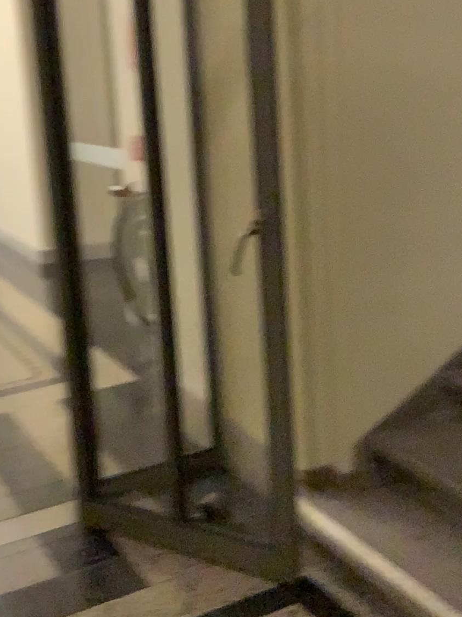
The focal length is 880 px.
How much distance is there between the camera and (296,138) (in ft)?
8.23

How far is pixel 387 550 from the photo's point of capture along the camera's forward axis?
243 cm

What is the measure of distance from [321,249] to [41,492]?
1391mm

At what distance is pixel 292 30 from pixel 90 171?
101 inches

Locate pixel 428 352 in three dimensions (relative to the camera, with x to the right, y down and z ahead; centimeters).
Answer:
(65, 14, 289)

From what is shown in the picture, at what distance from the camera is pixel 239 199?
2698 mm

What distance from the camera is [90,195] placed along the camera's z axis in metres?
4.89

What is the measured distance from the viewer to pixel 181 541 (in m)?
2.79

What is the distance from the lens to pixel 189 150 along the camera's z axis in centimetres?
314

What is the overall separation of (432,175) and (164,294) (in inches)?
36.3

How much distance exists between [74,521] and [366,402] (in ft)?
3.41

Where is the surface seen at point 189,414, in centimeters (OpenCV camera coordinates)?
(-15, 39, 337)

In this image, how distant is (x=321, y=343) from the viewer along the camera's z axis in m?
2.68

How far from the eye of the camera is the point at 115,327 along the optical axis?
4652 millimetres

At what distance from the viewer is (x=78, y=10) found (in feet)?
15.2

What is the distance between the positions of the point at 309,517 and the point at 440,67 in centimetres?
142

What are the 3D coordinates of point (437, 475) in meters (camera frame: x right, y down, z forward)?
(0.59, 0.48, 2.55)
